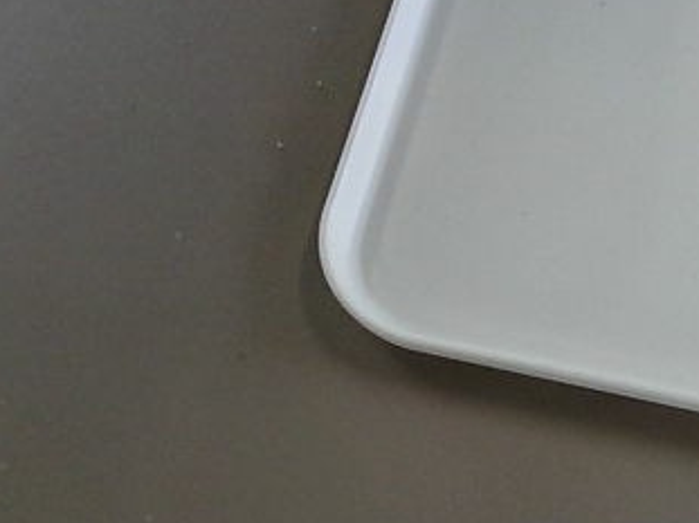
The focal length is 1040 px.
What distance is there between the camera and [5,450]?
11.60 inches

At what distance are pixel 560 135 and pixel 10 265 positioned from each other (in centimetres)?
16.9

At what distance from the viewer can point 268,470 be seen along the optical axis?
28.1 cm

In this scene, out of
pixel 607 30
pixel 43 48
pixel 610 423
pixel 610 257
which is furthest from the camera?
pixel 43 48

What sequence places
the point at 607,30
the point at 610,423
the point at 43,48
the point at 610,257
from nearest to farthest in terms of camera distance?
the point at 610,423
the point at 610,257
the point at 607,30
the point at 43,48

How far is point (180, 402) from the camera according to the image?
0.293m

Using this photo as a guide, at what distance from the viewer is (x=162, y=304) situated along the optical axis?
30.8 cm

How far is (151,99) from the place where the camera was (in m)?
0.340

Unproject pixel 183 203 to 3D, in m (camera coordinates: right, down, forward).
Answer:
(-0.050, -0.017, 0.322)

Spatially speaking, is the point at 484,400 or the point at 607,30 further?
the point at 607,30

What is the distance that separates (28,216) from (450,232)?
129mm

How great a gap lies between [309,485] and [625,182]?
128 millimetres

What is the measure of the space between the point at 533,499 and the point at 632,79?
0.136m

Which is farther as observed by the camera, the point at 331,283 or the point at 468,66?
the point at 468,66

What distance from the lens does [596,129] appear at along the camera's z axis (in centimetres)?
31.3

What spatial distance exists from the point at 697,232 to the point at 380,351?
0.098m

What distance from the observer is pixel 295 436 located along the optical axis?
28.4 cm

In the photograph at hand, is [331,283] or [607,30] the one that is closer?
[331,283]

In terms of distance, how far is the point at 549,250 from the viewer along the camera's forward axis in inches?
11.71

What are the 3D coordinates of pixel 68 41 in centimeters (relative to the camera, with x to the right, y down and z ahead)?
(-9.1, -7.1, 35.5)

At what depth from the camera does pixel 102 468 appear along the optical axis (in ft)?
0.946

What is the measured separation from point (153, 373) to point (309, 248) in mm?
57

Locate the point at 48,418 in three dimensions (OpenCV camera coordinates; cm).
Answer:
(-8.4, 4.4, 29.7)
